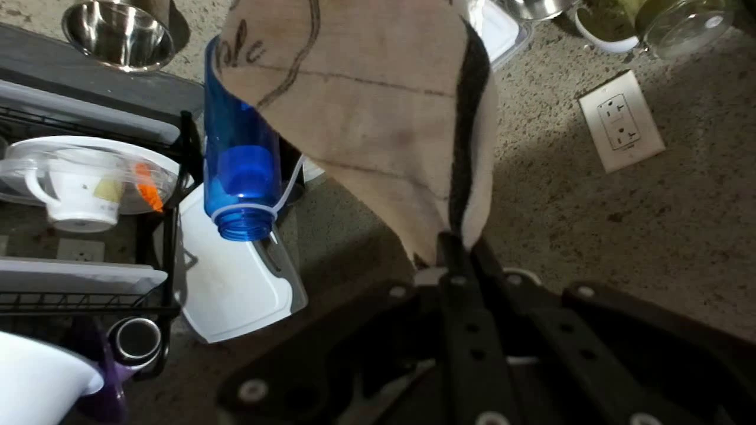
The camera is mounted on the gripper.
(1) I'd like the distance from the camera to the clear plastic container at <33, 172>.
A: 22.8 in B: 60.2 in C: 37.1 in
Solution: A
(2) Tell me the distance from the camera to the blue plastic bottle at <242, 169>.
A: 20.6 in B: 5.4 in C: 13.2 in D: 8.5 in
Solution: A
